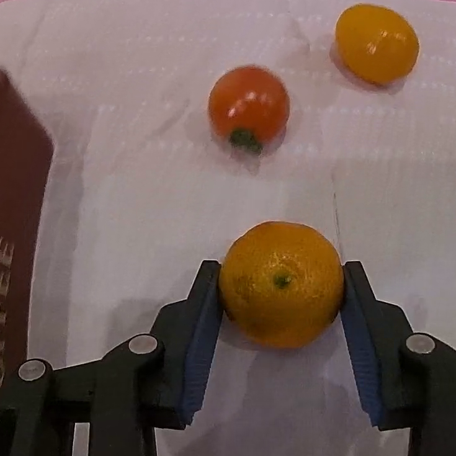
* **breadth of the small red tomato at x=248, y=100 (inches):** 1.2
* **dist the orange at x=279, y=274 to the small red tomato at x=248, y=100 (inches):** 2.5
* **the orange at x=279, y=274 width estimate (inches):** 1.4
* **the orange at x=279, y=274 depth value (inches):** 3.9
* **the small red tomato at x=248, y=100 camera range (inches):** 5.2
